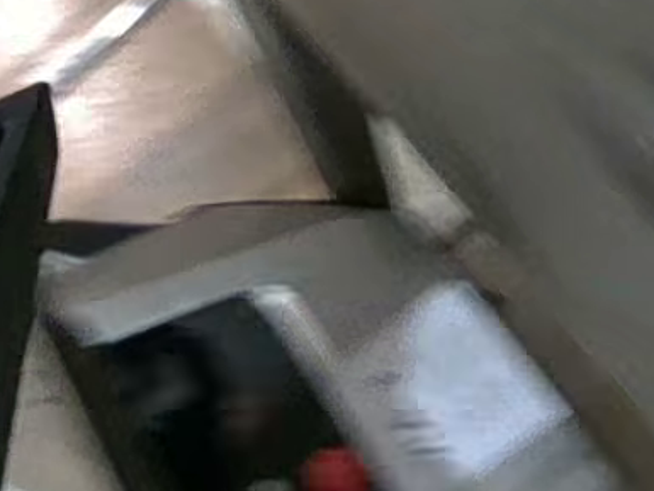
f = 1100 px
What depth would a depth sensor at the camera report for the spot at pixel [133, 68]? 44.1 in
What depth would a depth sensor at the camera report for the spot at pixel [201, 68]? 43.0 in
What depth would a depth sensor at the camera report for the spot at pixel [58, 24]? 46.4 in
